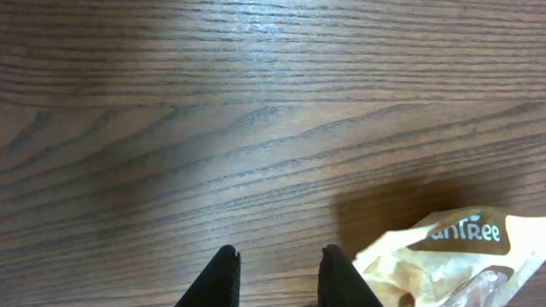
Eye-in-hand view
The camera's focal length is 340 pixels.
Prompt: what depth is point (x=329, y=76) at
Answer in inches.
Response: 8 in

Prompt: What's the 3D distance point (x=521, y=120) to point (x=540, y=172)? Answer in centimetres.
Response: 5 cm

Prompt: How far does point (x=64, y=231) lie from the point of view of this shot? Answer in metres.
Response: 0.20 m

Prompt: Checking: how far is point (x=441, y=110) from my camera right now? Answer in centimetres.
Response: 22 cm

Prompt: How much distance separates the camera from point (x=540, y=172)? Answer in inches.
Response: 10 in

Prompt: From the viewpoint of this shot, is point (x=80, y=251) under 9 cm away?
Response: no

